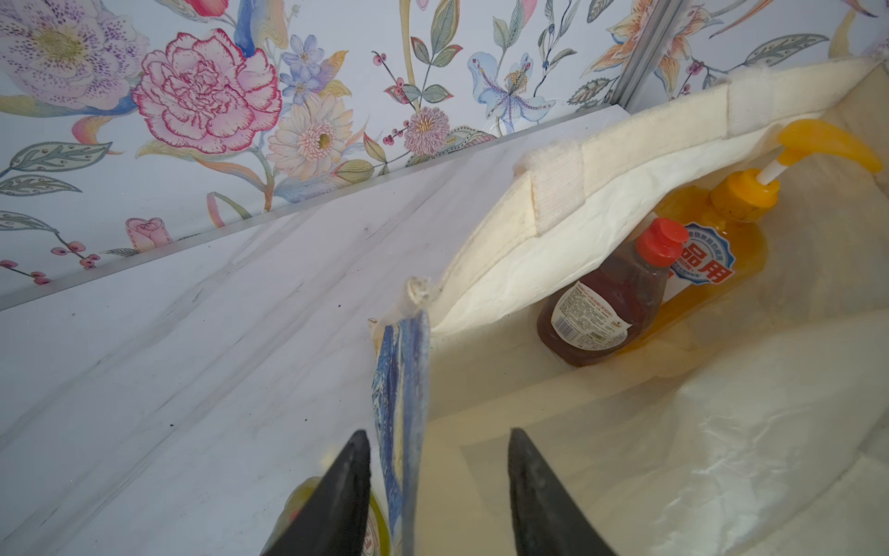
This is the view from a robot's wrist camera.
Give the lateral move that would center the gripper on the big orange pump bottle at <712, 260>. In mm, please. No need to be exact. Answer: right 208 millimetres
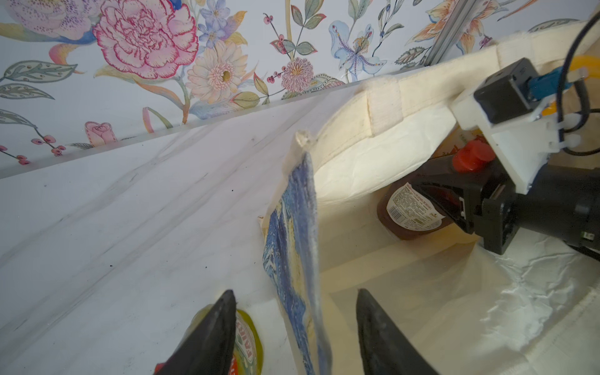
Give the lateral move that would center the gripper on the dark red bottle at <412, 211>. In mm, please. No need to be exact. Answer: right 159 millimetres
